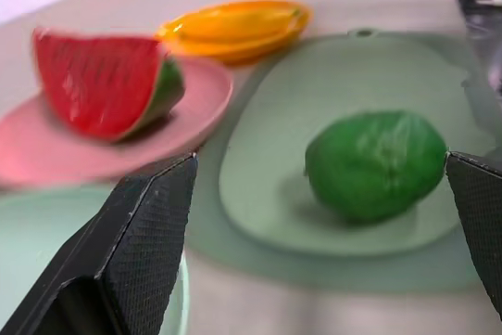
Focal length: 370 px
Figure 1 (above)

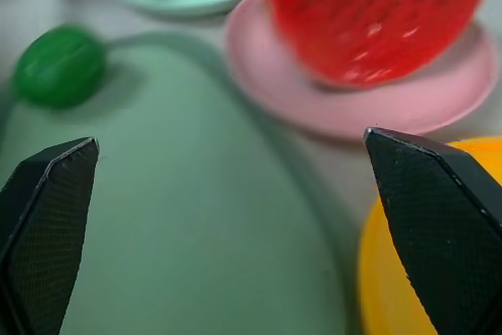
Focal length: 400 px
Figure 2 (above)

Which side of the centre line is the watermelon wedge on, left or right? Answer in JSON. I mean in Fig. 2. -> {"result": "right"}
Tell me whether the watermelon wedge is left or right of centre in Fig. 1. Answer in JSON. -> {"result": "left"}
